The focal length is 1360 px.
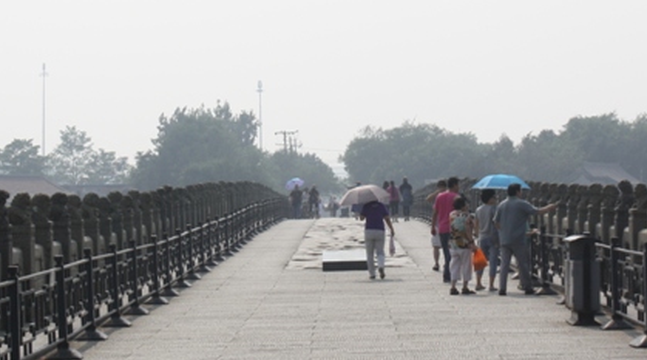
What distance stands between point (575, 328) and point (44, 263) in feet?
22.4

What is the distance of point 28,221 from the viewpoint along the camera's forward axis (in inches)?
672

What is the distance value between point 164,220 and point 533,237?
31.4ft

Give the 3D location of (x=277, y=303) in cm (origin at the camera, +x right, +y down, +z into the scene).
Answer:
(-68, 180, 1990)

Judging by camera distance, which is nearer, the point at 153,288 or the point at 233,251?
the point at 153,288

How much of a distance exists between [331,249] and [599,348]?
69.5 feet

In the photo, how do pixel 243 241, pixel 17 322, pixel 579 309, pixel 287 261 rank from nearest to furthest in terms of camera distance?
pixel 17 322
pixel 579 309
pixel 287 261
pixel 243 241

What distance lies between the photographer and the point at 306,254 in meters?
33.3

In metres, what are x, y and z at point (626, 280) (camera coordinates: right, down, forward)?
(3.41, 1.13, 15.59)

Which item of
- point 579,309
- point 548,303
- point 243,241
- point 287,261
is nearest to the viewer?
point 579,309

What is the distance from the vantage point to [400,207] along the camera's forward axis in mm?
66858

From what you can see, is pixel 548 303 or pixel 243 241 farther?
pixel 243 241

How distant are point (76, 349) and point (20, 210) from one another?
10.2ft

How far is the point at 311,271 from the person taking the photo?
90.5 ft

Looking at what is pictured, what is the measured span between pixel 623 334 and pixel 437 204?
8620 millimetres

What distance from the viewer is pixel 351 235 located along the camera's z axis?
42.5 metres

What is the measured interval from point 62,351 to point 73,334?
79cm

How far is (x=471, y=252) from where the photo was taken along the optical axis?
68.5 ft

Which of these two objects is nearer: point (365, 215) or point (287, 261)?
point (365, 215)

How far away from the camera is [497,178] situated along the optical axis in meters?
28.7

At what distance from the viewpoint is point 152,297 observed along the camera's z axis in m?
20.3

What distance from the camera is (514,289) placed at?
859 inches

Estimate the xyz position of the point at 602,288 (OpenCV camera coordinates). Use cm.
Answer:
(341, 132, 1689)
